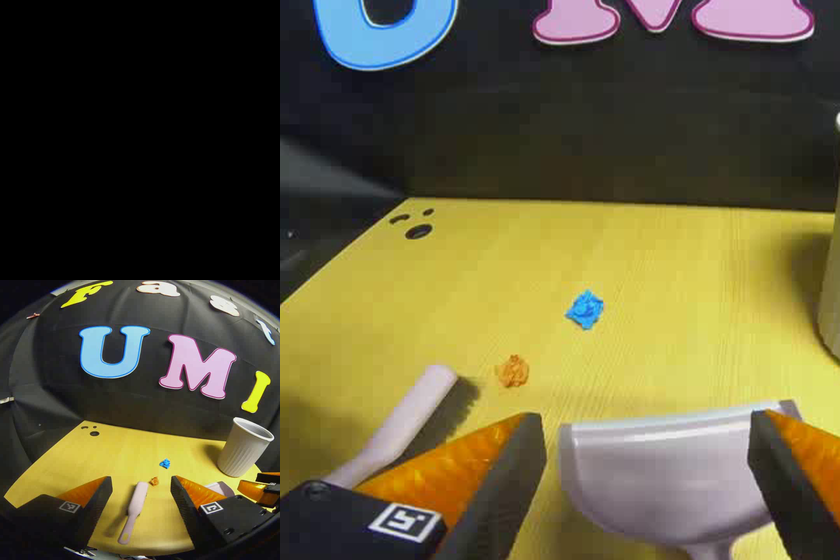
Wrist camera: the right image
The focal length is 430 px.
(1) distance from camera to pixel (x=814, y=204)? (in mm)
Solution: approx. 562 millimeters
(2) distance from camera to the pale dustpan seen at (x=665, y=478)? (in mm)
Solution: approx. 302 millimeters
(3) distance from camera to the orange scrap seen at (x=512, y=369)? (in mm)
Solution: approx. 416 millimeters
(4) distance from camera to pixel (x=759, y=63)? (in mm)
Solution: approx. 417 millimeters
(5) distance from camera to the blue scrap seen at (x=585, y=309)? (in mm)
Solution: approx. 473 millimeters
